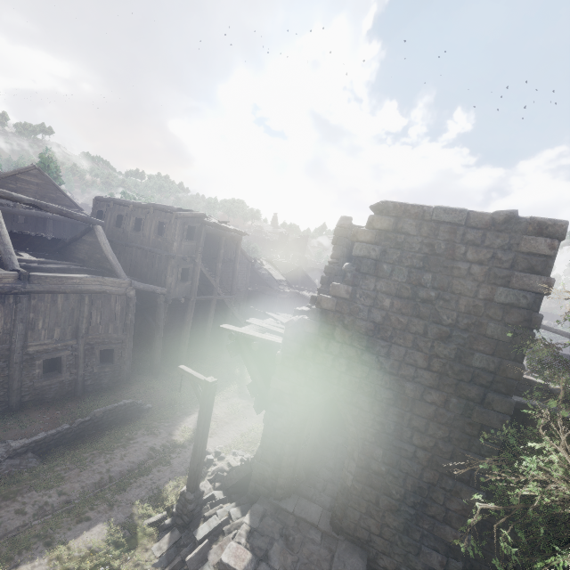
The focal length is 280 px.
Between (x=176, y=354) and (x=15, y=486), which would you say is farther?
(x=176, y=354)

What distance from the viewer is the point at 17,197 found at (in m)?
14.3

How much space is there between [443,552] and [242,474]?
241 inches

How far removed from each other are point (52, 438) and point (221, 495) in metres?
6.57

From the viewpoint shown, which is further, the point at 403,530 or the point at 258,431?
the point at 258,431

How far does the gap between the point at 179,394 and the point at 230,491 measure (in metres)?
7.90

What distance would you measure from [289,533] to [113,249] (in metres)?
20.0

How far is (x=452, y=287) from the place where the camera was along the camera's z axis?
23.5ft

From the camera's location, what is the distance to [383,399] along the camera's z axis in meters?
7.84

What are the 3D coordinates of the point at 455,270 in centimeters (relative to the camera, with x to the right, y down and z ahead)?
(426, -37, 712)

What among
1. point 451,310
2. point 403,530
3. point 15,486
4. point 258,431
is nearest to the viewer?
point 451,310

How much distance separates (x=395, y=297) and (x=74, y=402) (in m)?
15.2

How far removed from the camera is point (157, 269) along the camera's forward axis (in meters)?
18.5

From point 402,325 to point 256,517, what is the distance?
7121 millimetres

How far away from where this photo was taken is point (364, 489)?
8.10 meters

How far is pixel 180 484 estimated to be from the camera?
10.2 m

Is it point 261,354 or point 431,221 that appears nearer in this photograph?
point 431,221

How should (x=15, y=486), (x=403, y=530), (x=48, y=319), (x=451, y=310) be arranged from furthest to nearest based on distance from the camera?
1. (x=48, y=319)
2. (x=15, y=486)
3. (x=403, y=530)
4. (x=451, y=310)

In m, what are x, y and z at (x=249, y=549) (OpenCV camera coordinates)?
(-0.94, 7.04, 7.59)

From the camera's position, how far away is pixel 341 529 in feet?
27.5

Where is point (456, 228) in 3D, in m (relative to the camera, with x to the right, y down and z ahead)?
(4.26, -1.41, 7.08)

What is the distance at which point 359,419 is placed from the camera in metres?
8.10

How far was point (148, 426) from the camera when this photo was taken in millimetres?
12773
